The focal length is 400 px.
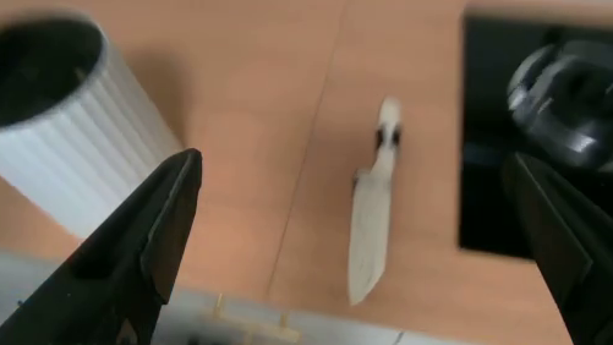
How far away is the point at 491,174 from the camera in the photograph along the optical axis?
1.508 ft

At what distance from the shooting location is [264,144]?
0.51 metres

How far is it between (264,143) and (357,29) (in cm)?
23.4

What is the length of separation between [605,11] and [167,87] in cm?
64.7

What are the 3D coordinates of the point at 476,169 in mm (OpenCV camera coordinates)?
(201, -4, 465)

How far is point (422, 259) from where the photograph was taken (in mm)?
422

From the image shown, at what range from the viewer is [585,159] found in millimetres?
460

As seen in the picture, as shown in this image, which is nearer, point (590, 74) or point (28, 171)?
point (28, 171)

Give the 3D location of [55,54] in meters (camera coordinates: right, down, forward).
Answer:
(-0.211, -0.100, 0.345)

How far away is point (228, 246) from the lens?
1.457ft

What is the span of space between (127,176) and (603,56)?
61.3cm

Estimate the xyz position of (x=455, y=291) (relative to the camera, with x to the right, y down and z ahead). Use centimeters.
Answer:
(15.3, 12.2, 40.5)

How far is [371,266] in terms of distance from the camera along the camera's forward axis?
1.354 feet

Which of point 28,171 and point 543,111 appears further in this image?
point 543,111

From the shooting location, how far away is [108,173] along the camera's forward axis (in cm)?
37.8

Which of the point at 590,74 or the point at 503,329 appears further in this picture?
the point at 590,74

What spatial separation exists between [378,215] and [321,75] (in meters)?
0.23

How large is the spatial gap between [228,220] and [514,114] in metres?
0.38

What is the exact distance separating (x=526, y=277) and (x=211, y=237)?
1.112ft

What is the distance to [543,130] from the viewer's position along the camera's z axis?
48.2cm

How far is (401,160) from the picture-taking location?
47.8cm
